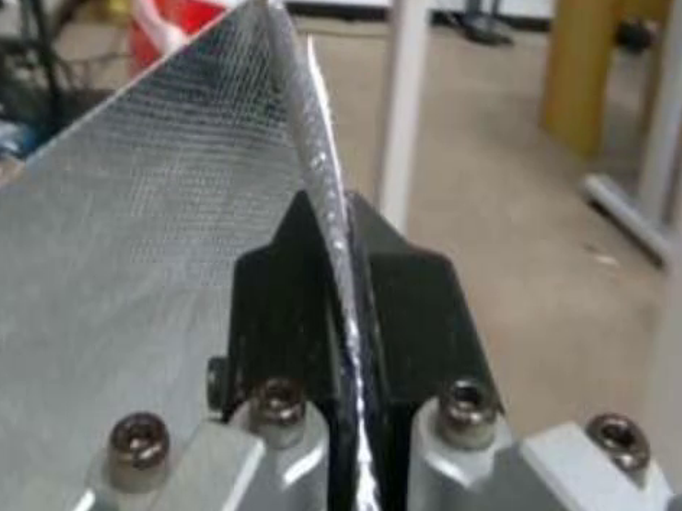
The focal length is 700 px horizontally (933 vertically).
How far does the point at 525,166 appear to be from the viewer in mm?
1741

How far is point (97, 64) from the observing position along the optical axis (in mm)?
1987

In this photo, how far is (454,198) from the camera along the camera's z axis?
151.5cm

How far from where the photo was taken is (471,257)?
1293mm

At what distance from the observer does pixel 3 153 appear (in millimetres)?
1141

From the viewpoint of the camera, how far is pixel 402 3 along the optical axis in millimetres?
746

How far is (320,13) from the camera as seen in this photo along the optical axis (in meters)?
2.980

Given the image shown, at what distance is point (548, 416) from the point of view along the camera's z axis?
0.944 metres

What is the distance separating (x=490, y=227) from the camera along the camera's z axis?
4.630 feet
